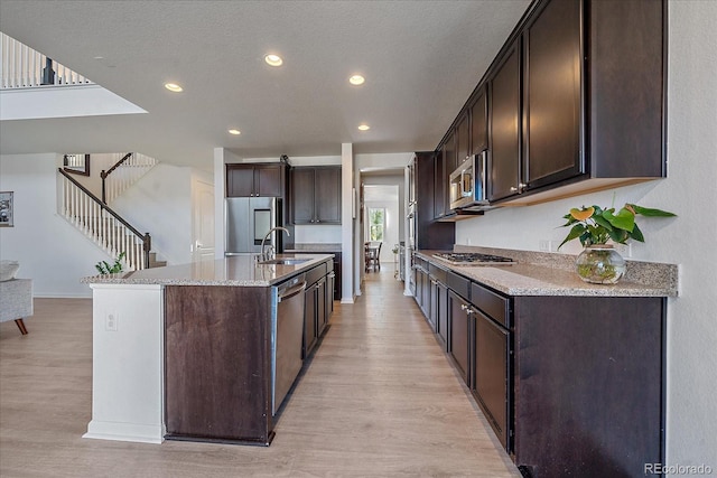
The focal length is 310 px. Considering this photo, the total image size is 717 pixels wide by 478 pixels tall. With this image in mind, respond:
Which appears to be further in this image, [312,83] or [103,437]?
[312,83]

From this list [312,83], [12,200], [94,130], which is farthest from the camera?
[12,200]

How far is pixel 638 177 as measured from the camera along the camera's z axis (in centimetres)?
136

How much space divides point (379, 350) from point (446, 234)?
253 cm

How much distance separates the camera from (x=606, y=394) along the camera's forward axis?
132cm

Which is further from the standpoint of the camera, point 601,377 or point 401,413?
point 401,413

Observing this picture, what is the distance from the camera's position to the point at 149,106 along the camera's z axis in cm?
357

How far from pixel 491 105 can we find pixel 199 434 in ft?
9.56

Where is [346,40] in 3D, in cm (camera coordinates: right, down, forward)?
(-9, -148, 233)

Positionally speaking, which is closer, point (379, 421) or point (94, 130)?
point (379, 421)

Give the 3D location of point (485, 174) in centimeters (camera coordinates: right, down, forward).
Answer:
(102, -52, 251)

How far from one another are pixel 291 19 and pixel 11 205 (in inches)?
272

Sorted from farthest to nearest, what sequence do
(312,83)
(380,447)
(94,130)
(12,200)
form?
(12,200) > (94,130) > (312,83) > (380,447)

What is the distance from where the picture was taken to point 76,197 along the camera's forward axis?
19.2 ft

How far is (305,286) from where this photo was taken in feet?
7.90

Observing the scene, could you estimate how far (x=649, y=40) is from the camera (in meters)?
1.34

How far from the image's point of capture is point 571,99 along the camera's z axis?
1450 millimetres

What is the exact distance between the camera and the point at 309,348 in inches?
103

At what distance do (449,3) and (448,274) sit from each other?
1836mm

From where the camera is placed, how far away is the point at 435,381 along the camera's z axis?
92.4 inches

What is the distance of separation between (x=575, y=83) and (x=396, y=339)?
2.63 m

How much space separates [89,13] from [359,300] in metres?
4.42

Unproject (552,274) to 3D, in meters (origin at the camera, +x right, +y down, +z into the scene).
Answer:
(1.14, 0.21, 1.83)
